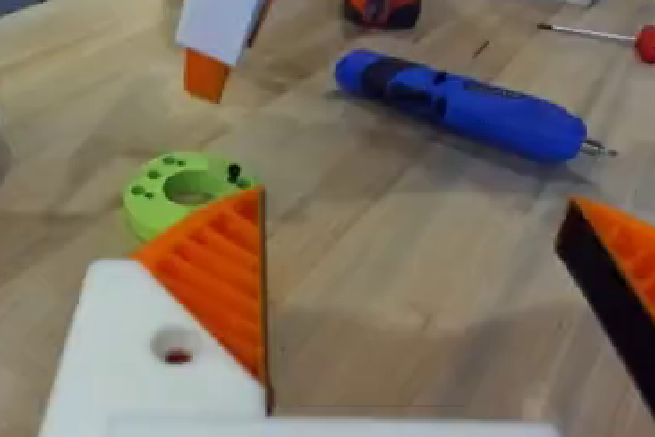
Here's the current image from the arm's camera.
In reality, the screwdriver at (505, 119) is 4 cm wide.
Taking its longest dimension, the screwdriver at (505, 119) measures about 23 cm.
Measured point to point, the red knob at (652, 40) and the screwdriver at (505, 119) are 28 cm apart.
